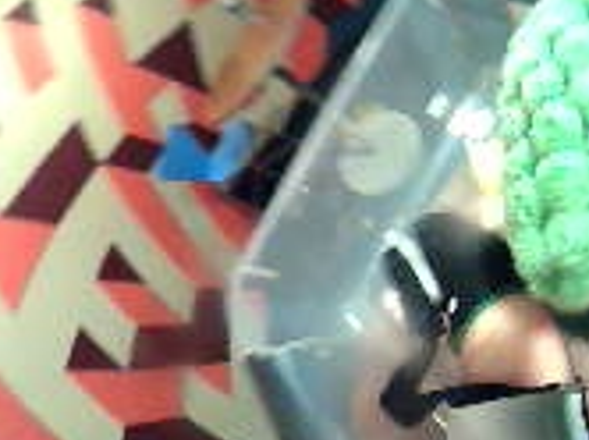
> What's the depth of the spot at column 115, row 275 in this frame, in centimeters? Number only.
130.9
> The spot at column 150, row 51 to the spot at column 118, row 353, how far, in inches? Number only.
79.4
